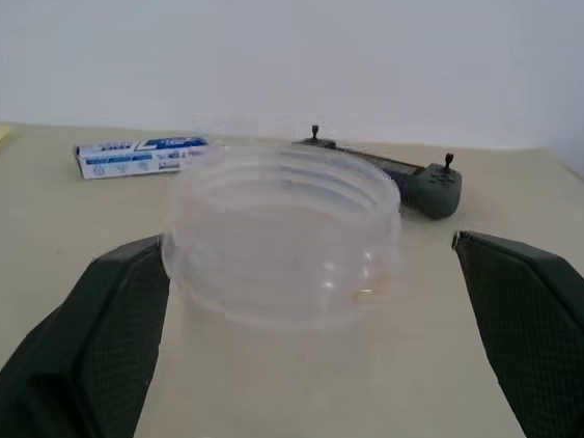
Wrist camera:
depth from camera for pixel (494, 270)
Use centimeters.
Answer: 8.4 cm
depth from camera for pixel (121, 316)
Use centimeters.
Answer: 6.8 cm
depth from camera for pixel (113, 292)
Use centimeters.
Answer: 6.7 cm
